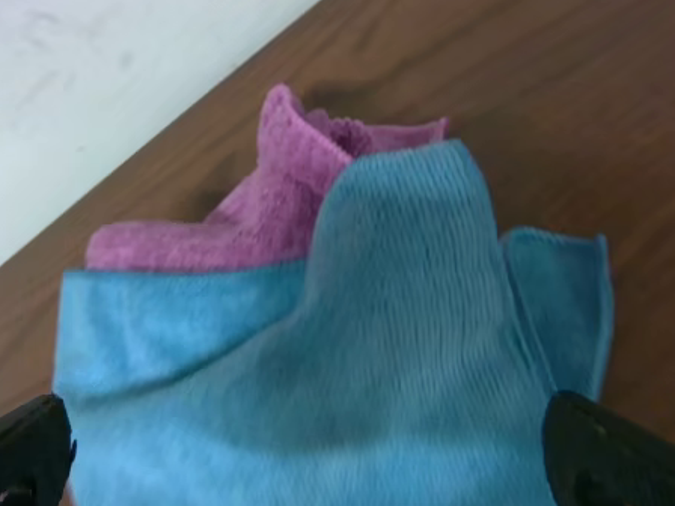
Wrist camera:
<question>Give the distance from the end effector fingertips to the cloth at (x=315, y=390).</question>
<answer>3.0 inches</answer>
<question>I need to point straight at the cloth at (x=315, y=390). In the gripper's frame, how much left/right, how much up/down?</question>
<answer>right by 0.2 inches, down by 1.7 inches</answer>
